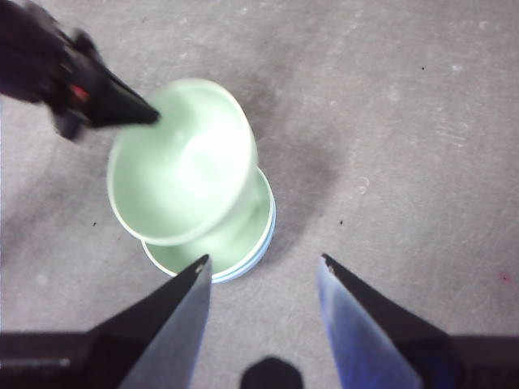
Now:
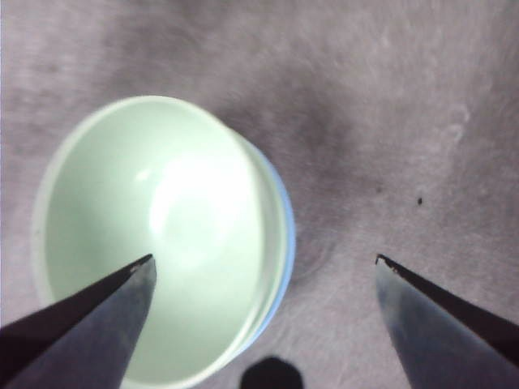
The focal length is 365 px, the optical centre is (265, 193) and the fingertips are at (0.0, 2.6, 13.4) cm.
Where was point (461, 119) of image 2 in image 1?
[365, 184]
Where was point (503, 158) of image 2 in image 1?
[384, 204]
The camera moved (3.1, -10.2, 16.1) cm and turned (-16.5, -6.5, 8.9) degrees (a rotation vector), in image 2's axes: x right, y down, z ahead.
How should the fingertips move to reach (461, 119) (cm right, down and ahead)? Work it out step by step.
Match in image 1: (365, 184)
Lens distortion: small
Without the rotation = (365, 184) rotated by (16.5, 6.5, -8.9) degrees = (407, 52)
Shift in y = 52 - 119 = -67 px
Pixels from centre = 52 - 193 = -141 px
Depth = (focal length · move down - pixels from centre · move ahead) / shift = (365 · (-10.2) - (-141) · 16.1) / (-67) = (-3723 - (-2270.1)) / (-67) = -1452.9 / (-67) = 21.7 cm
Right of the camera = (x - centre x) · depth / focal length = (461 - 265) · 21.7 / 365 = 11.7 cm
Down from the camera = (y - centre y) · depth / focal length = (119 - 193) · 21.7 / 365 = -4.4 cm
From the fingertips = (right, down, depth) - fingertips = (11.7, -4.4, 21.7) - (0.0, 2.6, 13.4) = (11.7, -7.0, 8.3) cm
Would closing now pinch that exact spot? no
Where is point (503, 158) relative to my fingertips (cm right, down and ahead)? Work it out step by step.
Match in image 1: (384, 204)
Lens distortion: small
Without the rotation = (384, 204) rotated by (16.5, 6.5, -8.9) degrees = (430, 71)
Shift in y = 71 - 158 = -87 px
Pixels from centre = 71 - 193 = -122 px
Depth = (focal length · move down - pixels from centre · move ahead) / shift = (365 · (-10.2) - (-122) · 16.1) / (-87) = (-3723 - (-1964.2)) / (-87) = -1758.8 / (-87) = 20.2 cm
Right of the camera = (x - centre x) · depth / focal length = (503 - 265) · 20.2 / 365 = 13.2 cm
Down from the camera = (y - centre y) · depth / focal length = (158 - 193) · 20.2 / 365 = -1.9 cm
From the fingertips = (right, down, depth) - fingertips = (13.2, -1.9, 20.2) - (0.0, 2.6, 13.4) = (13.2, -4.5, 6.8) cm
Would closing now pinch that exact spot? no
